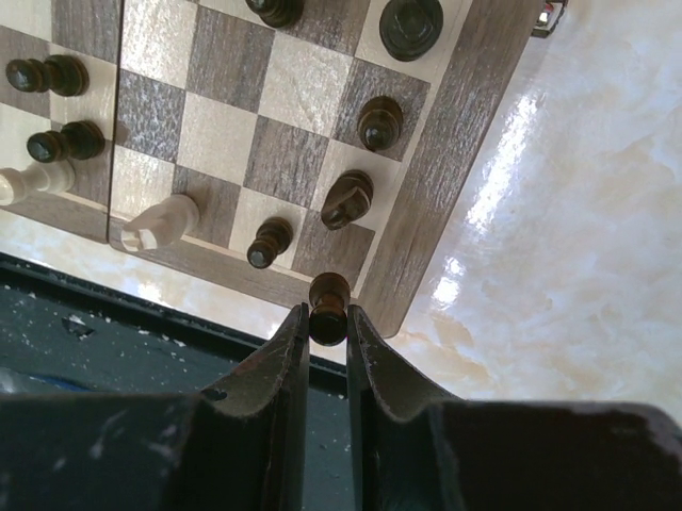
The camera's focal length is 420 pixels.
From where this photo was taken, how far away is the cream-white knight located at 160,221? (Unit: millimeters) 157
How far is point 519,352 from where the picture was taken? (Unit: millimeters) 221
Not the pixel distance, the real one: how far is point 372,83 from the cream-white knight located at 160,221? (Unit: millimeters) 95
